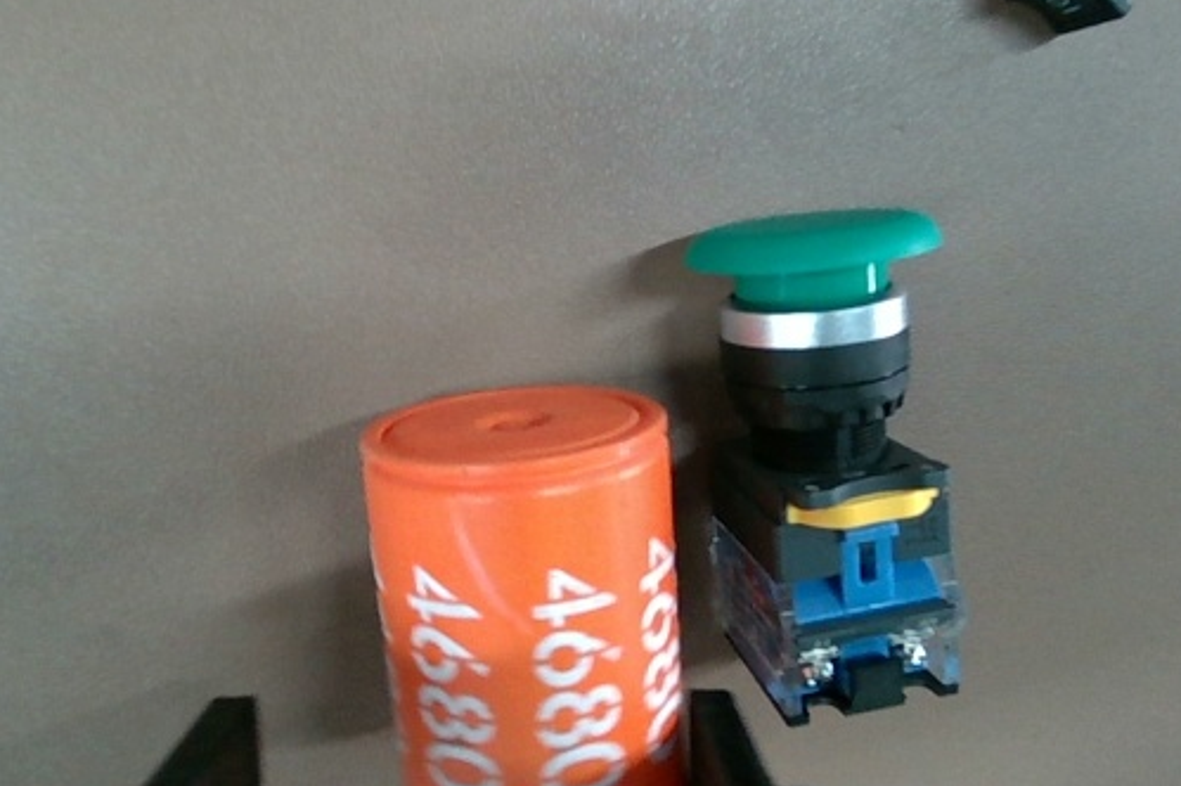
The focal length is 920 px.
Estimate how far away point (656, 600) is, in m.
0.134
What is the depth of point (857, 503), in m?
0.138
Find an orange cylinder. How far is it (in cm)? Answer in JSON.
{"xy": [521, 500], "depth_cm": 12.2}
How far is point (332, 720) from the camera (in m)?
0.167
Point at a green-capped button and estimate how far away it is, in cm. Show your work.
Location: (796, 263)
Endpoints: (697, 270), (926, 252)
Apparent size = √((926 - 697)² + (270 - 252)²) = 230 px
Real size ≈ 3.6 cm
Depth = focal length · real size / apparent size = 920 · 3.6 / 230 = 14.4 cm
